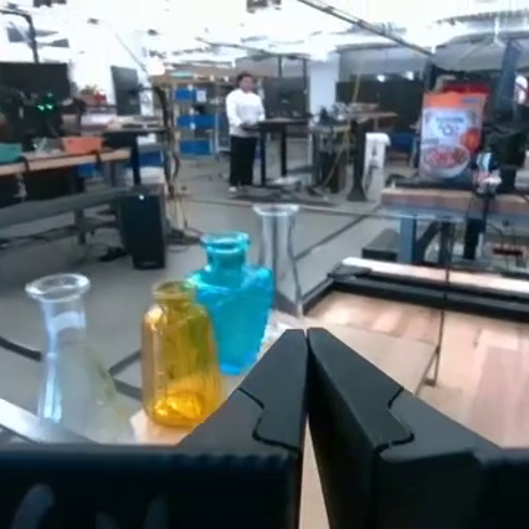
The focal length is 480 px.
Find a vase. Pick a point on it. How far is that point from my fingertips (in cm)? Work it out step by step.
Where the fingertips would meet: at (310, 351), depth: about 11.0 cm
Vase: at (182, 384), depth: about 36.7 cm
Forward = object depth - fingertip depth = 36.7 - 11.0 = 25.7 cm
Right of the fingertips: about -7.4 cm
Down from the fingertips: about 7.0 cm
Total distance = sqrt(forward^2 + right^2 + down^2) = sqrt(25.7^2 + (-7.4)^2 + 7.0^2) = 27.6 cm
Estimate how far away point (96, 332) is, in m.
2.578
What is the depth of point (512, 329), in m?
0.634
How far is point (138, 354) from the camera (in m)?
2.330
